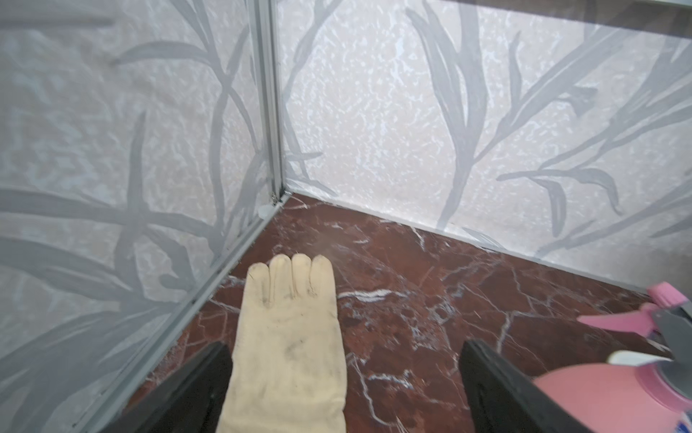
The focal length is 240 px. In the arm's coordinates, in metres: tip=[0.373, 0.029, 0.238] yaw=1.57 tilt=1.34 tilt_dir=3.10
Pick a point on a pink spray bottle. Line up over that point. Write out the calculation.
Pink spray bottle: pixel (617, 397)
Where the gripper would land: below the image
Gap right in the image ≈ 0.237 m
Gap up in the image ≈ 0.018 m
Image right, in the arm's axes = (cos(yaw), sin(yaw)) = (cos(1.57), sin(1.57)) = (0.001, 1.000)
Image up, in the arm's axes = (-sin(yaw), cos(yaw)) = (-1.000, 0.001)
Move = gap right · image right + gap up · image up = 0.237 · (0.001, 1.000) + 0.018 · (-1.000, 0.001) = (-0.018, 0.237) m
Target = tip + move = (0.373, 0.029) + (-0.018, 0.237) = (0.355, 0.266) m
Distance to move = √((-0.018)² + 0.237²) = 0.238 m
Lined up before moving (within 0.02 m)? 0.238 ≥ 0.02, so no
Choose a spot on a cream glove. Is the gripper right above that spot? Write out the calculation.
Cream glove: pixel (289, 329)
Where the gripper would land: below the image
Gap right in the image ≈ -0.041 m
Gap up in the image ≈ 0.116 m
Image right, in the arm's axes = (cos(yaw), sin(yaw)) = (cos(1.57), sin(1.57)) = (0.001, 1.000)
Image up, in the arm's axes = (-sin(yaw), cos(yaw)) = (-1.000, 0.001)
Move = gap right · image right + gap up · image up = -0.041 · (0.001, 1.000) + 0.116 · (-1.000, 0.001) = (-0.116, -0.041) m
Target = tip + move = (0.373, 0.029) + (-0.116, -0.041) = (0.257, -0.012) m
Distance to move = √((-0.116)² + (-0.041)²) = 0.123 m
Lined up (within 0.02 m)? 0.123 ≥ 0.02, so no
